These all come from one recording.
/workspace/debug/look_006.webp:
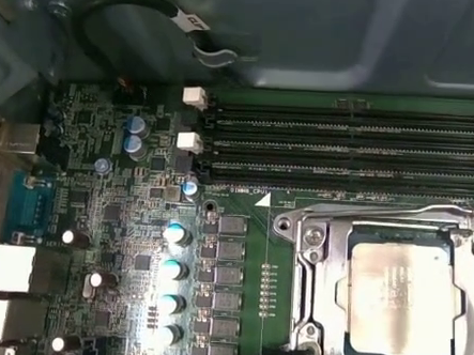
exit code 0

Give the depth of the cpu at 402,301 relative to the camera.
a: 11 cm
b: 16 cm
b: 16 cm
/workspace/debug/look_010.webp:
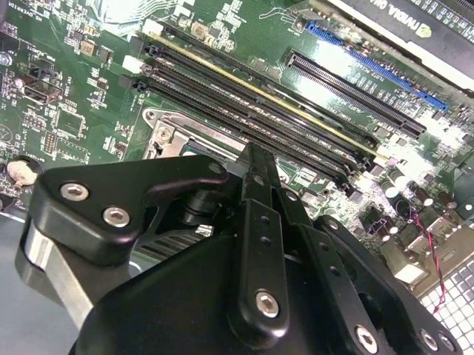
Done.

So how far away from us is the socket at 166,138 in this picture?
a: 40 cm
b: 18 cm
b: 18 cm
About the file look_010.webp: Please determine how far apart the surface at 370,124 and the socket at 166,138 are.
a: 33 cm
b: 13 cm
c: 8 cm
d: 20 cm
b: 13 cm
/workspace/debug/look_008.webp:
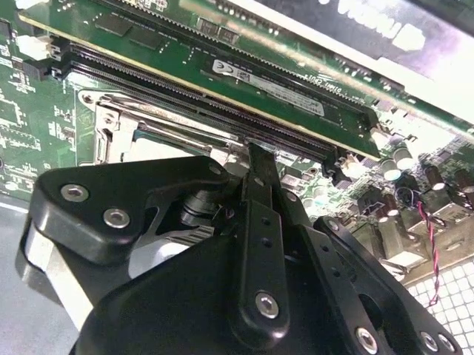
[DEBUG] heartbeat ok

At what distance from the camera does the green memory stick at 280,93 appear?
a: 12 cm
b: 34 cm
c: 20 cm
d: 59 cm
a: 12 cm
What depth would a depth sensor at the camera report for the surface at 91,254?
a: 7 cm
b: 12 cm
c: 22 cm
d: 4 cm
a: 7 cm
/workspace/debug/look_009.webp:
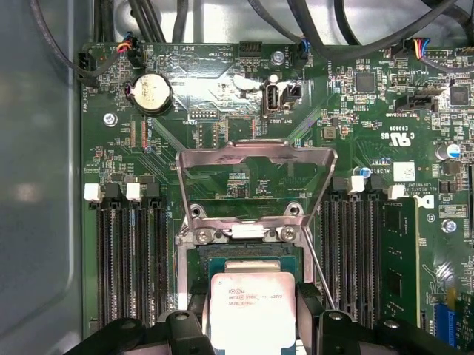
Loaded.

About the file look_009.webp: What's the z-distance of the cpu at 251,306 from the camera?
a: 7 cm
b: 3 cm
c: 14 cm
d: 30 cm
c: 14 cm
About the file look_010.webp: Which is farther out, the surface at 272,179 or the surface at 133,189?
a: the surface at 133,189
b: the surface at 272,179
b: the surface at 272,179
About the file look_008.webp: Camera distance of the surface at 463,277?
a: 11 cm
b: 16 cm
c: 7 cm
b: 16 cm
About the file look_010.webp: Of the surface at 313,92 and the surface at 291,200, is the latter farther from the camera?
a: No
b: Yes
a: No
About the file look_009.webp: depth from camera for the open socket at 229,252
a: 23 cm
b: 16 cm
b: 16 cm
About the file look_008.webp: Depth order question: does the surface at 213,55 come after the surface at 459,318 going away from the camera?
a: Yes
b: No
b: No
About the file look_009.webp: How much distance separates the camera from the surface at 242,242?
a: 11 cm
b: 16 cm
b: 16 cm
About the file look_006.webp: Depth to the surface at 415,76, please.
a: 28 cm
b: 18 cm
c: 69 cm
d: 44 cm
b: 18 cm
